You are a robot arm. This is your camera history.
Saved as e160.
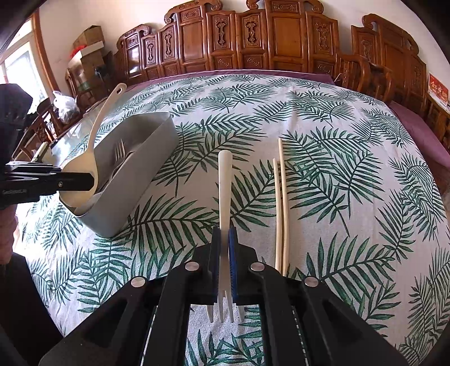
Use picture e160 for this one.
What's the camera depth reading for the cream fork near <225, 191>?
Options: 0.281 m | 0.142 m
0.142 m
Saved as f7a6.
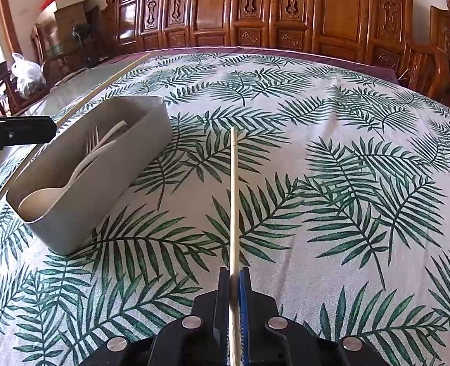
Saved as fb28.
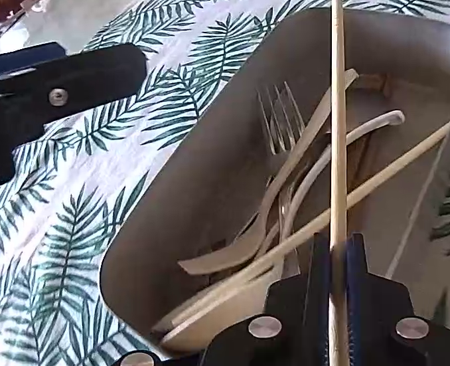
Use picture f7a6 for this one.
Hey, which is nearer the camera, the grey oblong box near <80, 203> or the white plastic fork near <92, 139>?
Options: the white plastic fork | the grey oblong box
the grey oblong box
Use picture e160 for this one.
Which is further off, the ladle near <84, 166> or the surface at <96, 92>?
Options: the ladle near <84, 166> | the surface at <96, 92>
the surface at <96, 92>
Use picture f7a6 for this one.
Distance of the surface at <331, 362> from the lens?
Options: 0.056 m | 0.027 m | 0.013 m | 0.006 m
0.056 m
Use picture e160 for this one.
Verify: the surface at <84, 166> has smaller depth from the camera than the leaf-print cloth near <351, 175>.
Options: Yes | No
Yes
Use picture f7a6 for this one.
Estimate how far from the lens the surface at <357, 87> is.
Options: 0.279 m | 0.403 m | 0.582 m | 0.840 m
0.403 m
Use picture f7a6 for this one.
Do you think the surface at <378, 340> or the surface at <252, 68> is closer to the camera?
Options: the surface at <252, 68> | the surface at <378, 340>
the surface at <378, 340>
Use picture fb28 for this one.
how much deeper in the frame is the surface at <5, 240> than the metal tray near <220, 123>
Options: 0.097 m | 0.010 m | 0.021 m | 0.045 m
0.097 m
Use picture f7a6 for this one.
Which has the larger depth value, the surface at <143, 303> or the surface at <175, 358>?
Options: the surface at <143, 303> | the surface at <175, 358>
the surface at <143, 303>
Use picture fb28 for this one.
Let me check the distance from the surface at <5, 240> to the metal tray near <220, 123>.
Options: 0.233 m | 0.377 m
0.233 m
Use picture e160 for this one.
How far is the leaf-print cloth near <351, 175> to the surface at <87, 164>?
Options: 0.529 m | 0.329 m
0.329 m
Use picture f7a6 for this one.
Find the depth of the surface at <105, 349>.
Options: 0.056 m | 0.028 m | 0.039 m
0.056 m
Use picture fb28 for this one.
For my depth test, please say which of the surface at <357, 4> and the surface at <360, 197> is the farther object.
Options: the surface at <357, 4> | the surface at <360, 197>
the surface at <357, 4>
